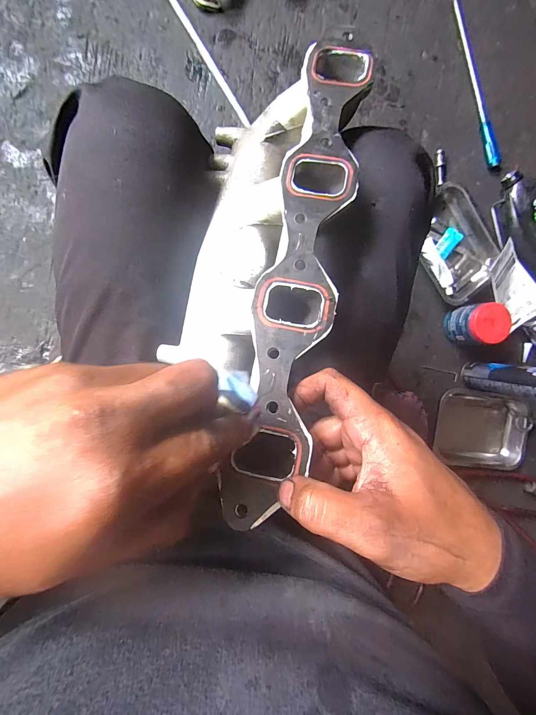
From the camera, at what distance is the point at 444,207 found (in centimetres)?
75.6

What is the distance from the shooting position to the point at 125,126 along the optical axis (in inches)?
9.68

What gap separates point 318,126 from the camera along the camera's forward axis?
247mm

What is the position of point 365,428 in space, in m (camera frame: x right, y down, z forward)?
(0.062, 0.046, 0.197)

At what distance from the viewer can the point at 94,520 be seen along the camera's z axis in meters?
0.108

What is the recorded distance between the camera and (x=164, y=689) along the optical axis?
0.138 meters

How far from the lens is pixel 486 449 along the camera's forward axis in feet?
2.712

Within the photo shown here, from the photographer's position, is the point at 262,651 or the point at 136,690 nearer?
the point at 136,690

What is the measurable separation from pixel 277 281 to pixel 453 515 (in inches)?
7.17

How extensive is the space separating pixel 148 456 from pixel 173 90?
2.811 feet

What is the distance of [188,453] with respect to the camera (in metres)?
0.137

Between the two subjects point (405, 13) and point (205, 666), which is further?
point (405, 13)

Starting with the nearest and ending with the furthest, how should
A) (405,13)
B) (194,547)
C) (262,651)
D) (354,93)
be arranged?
(262,651), (194,547), (354,93), (405,13)

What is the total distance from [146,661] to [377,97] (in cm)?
99.7

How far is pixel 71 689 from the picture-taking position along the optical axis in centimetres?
13.5

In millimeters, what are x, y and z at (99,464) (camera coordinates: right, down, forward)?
(-61, 39, 111)

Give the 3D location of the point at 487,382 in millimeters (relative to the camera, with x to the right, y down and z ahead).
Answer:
(508, 58, 714)

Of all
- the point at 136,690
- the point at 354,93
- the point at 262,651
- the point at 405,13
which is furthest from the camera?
the point at 405,13

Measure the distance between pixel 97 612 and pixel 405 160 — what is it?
15.46 inches

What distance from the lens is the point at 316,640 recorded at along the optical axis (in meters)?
0.170

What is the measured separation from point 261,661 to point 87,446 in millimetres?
140

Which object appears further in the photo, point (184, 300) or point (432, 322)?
point (432, 322)

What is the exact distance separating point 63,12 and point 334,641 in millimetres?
1107
